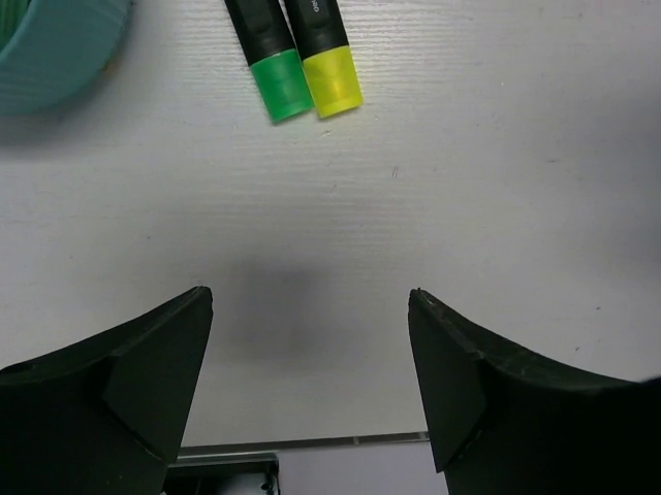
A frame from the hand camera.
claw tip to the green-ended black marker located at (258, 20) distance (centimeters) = 15.1
